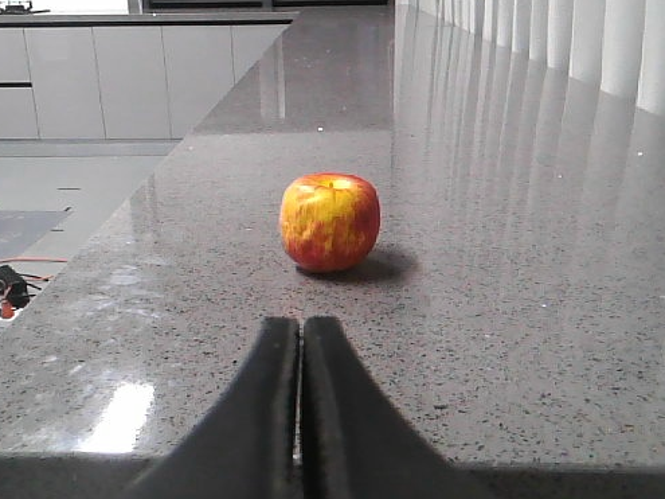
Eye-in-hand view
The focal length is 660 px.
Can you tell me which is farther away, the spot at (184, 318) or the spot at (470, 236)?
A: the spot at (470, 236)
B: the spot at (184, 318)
A: the spot at (470, 236)
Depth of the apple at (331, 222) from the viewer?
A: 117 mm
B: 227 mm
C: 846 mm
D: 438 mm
D: 438 mm
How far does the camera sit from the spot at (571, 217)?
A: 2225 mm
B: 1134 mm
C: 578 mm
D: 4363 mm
C: 578 mm
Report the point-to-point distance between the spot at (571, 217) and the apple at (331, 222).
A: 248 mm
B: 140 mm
A: 248 mm
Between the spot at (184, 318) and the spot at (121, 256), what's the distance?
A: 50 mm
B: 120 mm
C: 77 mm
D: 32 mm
B: 120 mm
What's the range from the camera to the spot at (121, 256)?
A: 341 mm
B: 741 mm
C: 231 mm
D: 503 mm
D: 503 mm
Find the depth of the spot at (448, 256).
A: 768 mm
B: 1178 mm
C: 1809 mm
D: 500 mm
D: 500 mm
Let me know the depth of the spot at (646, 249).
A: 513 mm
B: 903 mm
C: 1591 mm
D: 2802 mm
A: 513 mm
